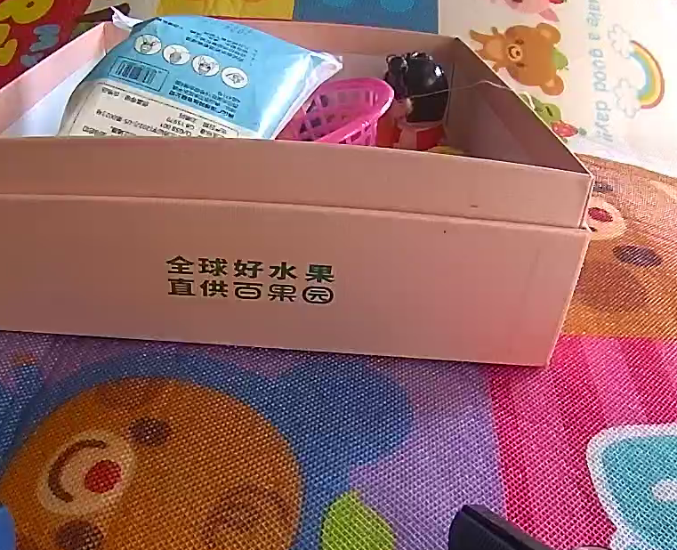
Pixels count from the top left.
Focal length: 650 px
point <613, 287> z distance from camera ... 257 millimetres.
nearest pick (point <43, 165>, point <466, 149>) ... Point <43, 165>.
camera range to point <38, 249> ... 186 millimetres.
lens-to-point <27, 213> distance ... 179 millimetres.
Distance (point <38, 249>, point <43, 165>) ... 27 millimetres.
point <391, 540> observed depth ... 151 millimetres.
